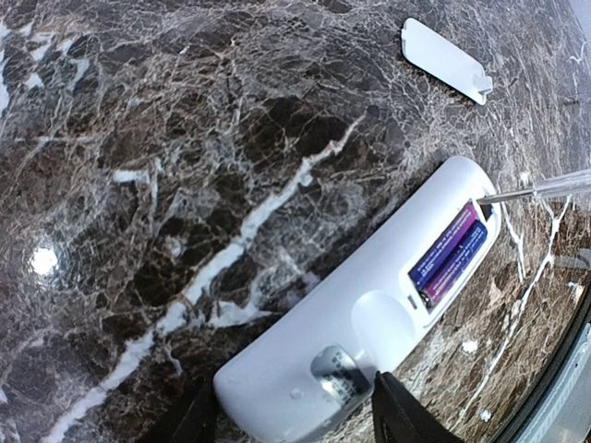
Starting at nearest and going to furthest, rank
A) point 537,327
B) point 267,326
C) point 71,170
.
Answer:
point 71,170, point 267,326, point 537,327

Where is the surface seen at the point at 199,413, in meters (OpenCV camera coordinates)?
(-0.025, 0.053, 0.075)

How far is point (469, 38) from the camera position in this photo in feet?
0.483

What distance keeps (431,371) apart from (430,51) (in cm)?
15.7

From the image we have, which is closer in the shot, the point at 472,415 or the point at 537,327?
the point at 472,415

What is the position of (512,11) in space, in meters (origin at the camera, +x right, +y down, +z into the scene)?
(0.188, -0.177, 0.177)

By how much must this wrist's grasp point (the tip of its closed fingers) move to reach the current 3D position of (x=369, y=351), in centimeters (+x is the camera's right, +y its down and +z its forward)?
(2.4, -1.3, 0.0)

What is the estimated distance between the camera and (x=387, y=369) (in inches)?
3.79

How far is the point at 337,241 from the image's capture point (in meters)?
0.113

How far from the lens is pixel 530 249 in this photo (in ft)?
0.552

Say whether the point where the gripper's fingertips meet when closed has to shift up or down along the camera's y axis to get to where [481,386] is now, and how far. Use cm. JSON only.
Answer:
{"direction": "down", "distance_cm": 4.7}

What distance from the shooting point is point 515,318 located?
0.163m

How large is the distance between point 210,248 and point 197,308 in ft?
0.064

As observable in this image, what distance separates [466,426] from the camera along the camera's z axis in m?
0.151

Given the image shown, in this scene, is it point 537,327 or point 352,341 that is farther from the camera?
point 537,327

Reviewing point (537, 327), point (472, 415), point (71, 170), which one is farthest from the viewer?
point (537, 327)

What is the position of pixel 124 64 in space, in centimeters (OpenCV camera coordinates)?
(-5.3, -5.2, 8.5)

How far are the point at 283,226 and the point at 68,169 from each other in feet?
0.237

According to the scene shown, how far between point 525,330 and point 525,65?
0.651 feet

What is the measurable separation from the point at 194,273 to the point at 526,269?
20.1 cm

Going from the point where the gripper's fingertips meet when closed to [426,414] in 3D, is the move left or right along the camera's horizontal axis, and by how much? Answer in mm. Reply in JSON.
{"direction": "right", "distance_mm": 32}

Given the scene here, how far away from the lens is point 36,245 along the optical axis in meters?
0.076

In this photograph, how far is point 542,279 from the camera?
178 millimetres

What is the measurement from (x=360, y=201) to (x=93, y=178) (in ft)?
0.302

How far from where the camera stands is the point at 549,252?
0.182m

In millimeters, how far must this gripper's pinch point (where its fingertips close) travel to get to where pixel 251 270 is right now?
42

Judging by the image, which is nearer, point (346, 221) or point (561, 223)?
point (346, 221)
